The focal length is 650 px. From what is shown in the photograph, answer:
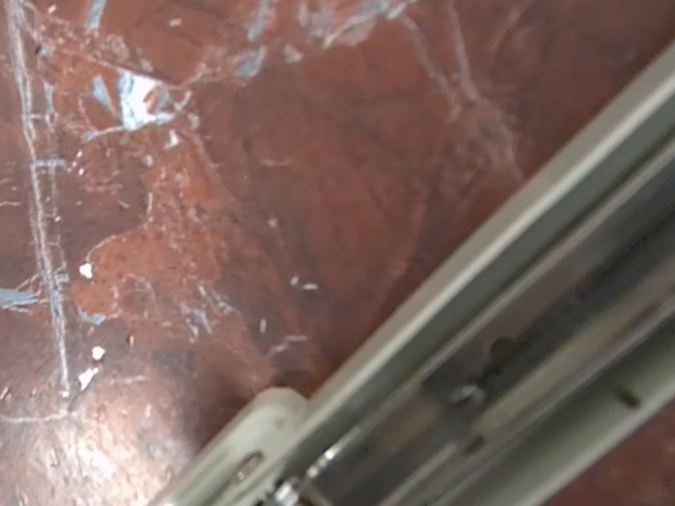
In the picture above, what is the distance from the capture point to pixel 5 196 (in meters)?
0.123

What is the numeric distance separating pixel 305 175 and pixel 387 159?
1.3 centimetres

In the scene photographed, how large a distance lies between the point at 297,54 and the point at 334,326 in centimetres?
4.4

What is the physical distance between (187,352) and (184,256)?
0.017 meters

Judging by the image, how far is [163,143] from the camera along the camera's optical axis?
0.119 metres

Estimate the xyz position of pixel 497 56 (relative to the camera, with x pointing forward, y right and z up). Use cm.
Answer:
(11.4, 2.1, 2.8)

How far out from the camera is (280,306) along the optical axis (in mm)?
120

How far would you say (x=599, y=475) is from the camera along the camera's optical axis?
4.64 inches

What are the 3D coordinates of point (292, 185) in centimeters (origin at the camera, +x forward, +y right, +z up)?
(11.8, -0.8, 1.1)

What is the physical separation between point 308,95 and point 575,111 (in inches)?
1.46

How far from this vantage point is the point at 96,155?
0.395ft

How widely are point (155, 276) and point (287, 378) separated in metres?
0.029

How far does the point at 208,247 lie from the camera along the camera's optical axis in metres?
0.120

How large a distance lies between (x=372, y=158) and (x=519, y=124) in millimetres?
20

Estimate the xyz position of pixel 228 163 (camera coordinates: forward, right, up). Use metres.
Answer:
(0.119, -0.019, 0.015)

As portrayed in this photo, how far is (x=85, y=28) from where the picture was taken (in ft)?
0.390

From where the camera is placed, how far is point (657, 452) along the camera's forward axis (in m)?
0.117

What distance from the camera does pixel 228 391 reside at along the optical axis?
12.2 centimetres
